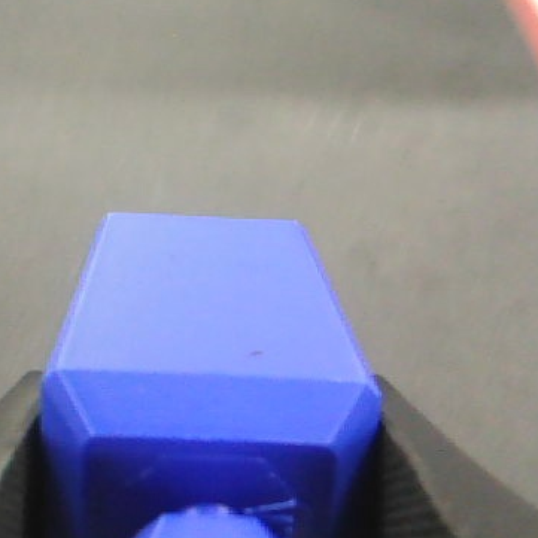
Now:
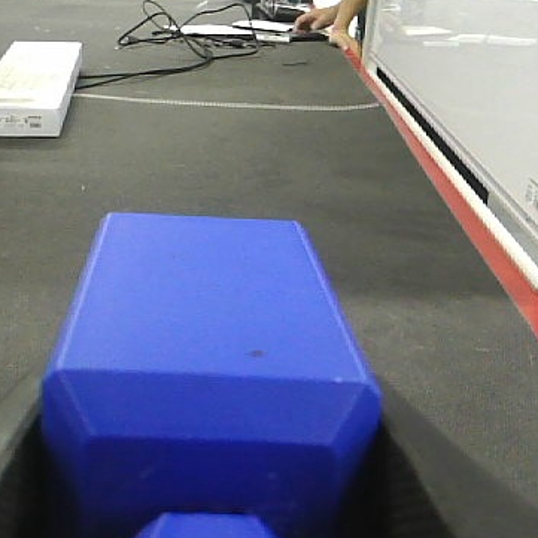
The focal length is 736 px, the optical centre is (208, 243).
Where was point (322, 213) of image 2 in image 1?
[365, 6]
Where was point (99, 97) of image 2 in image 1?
out of view
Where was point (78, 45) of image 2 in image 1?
out of view
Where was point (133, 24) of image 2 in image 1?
out of view
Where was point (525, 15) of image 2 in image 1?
out of view
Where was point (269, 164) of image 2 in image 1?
out of view
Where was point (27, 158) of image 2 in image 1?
out of view
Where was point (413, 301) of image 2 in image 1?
[457, 109]
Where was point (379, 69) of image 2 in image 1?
out of view
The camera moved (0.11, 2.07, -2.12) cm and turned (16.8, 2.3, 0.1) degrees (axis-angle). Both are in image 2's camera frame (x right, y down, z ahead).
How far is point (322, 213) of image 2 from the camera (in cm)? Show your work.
In image 1: (365, 6)
Lens distortion: small
Without the rotation = (365, 6) rotated by (-16.8, -2.3, -0.1) degrees = (327, 230)
Parallax in y = 230 - 213 = 17 px
Pixels from centre = 230 - 243 = -13 px
Depth = (focal length * move down - pixels from centre * move ahead) / parallax = (736 * 2.07 - (-13) * (-2.12)) / 17 = (1523.52 - 27.56) / 17 = 1495.96 / 17 = 88.0 cm
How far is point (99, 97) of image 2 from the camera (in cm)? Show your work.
In image 1: out of view, so can't triangulate
Depth by eye ≈ 136.1 cm
